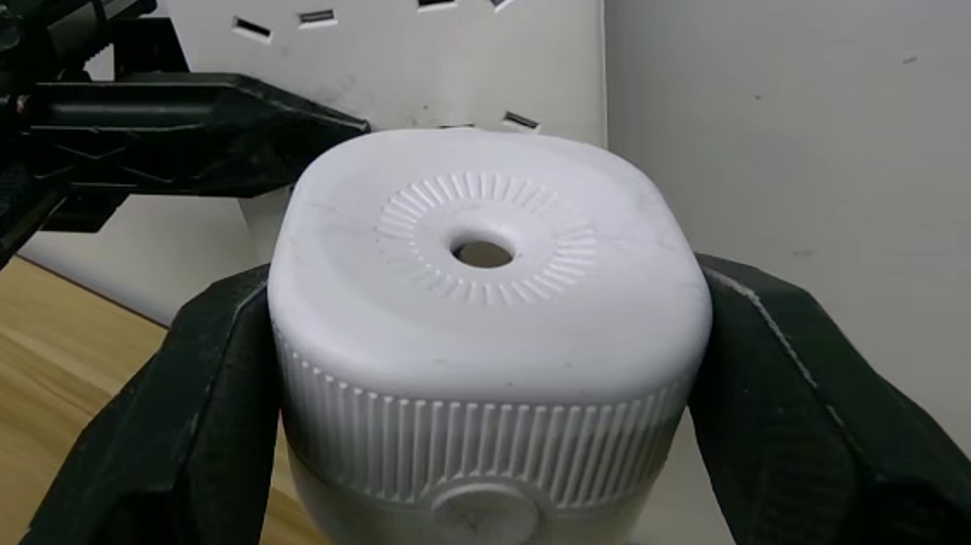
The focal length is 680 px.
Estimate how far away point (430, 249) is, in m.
0.087
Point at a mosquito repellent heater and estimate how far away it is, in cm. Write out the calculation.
Pixel: (490, 313)
Edges: (276, 351), (700, 362)
Apparent size = sqrt((700 - 276)^2 + (362 - 351)^2) = 424 px
Actual size: about 4.9 cm
Depth = focal length * actual size / apparent size = 680 * 4.9 / 424 = 7.9 cm
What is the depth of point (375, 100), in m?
0.139
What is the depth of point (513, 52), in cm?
13.0
